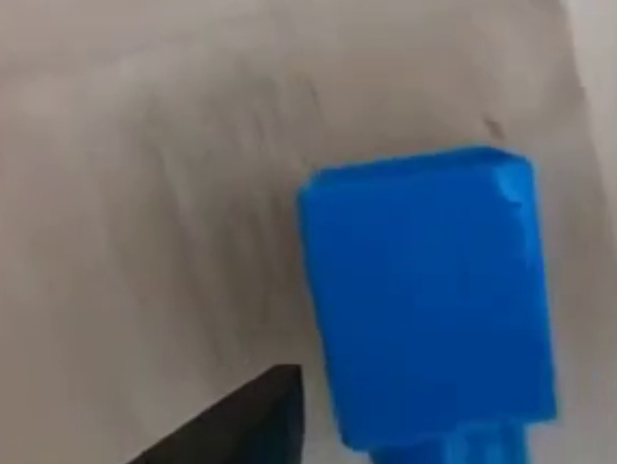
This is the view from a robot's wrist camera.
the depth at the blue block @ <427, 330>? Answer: From the viewpoint of this photo, the blue block @ <427, 330> is 9.1 centimetres away.
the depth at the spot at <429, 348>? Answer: From the viewpoint of this photo, the spot at <429, 348> is 9.1 centimetres away.
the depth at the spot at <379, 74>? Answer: From the viewpoint of this photo, the spot at <379, 74> is 11.8 centimetres away.
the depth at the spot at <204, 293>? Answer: From the viewpoint of this photo, the spot at <204, 293> is 12.6 centimetres away.
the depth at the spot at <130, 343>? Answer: From the viewpoint of this photo, the spot at <130, 343> is 12.9 centimetres away.
